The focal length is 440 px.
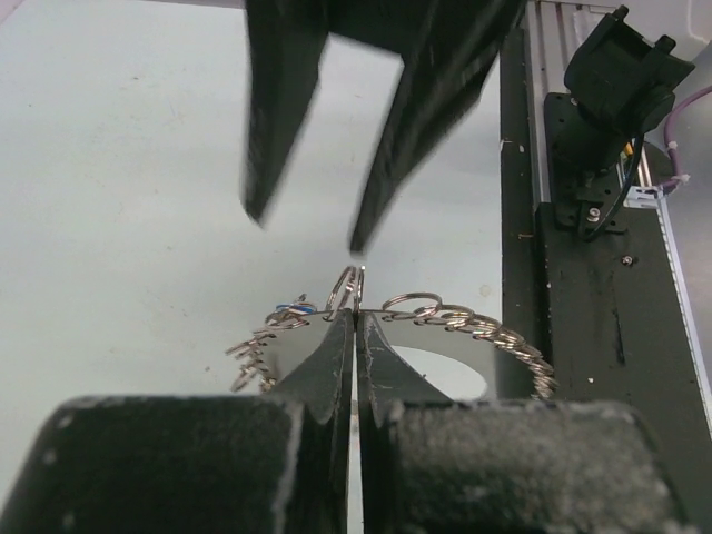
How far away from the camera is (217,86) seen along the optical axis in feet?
1.804

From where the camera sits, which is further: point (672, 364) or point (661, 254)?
point (661, 254)

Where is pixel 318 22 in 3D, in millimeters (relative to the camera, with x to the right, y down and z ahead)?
(-14, -82, 142)

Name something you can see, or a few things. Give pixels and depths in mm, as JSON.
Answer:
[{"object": "coil", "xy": [490, 332], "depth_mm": 162}]

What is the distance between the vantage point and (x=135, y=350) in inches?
14.77

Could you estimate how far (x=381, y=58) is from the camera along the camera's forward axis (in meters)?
0.579

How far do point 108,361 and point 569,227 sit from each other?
17.60 inches

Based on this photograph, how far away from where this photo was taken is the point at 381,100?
1.763 feet

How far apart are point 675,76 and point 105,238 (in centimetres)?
53.4

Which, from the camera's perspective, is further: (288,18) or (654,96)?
(654,96)

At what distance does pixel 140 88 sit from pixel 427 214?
1.316 ft

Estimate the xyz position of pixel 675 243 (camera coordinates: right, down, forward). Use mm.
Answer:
(320, -28, 435)

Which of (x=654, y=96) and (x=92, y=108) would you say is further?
(x=92, y=108)

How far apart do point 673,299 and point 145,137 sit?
1.911 ft

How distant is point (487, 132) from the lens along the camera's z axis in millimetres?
515

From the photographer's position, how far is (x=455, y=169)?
1.588ft

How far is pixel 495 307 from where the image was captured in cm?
40.2

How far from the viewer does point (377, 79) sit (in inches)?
21.94
